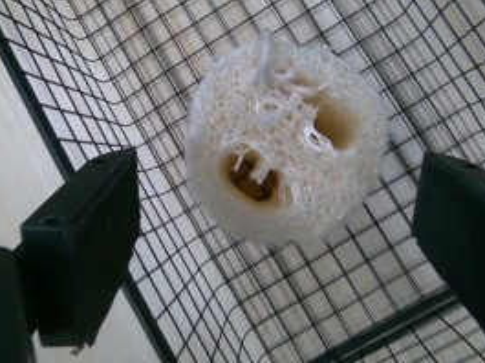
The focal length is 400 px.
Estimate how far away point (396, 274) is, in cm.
18.7
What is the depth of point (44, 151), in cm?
21.0
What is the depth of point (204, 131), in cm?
11.3
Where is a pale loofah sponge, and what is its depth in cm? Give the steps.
Location: (288, 132)
Edges: (257, 240), (309, 49)
Apparent span = sqrt((309 - 257)**2 + (240 - 49)**2) = 198 px
Actual span ~ 5.7 cm
Distance = focal length * actual span / apparent span = 400 * 5.7 / 198 = 11.5 cm
